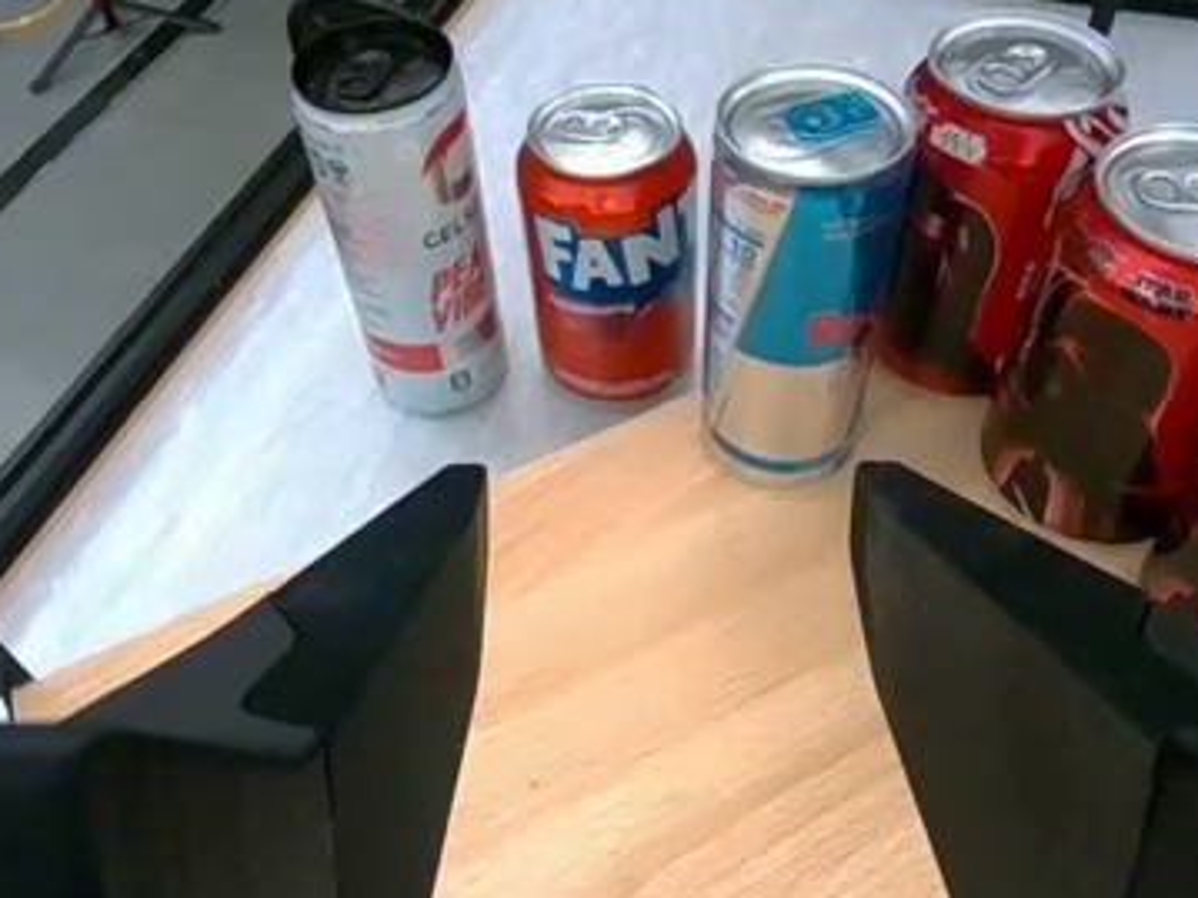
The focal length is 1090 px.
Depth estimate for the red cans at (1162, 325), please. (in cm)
26.3 centimetres or so.
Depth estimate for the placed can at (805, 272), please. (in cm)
30.0 centimetres or so.
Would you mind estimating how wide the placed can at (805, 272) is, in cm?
It measures about 5.2 centimetres.
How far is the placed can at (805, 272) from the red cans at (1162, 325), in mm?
Straight line: 89 millimetres.
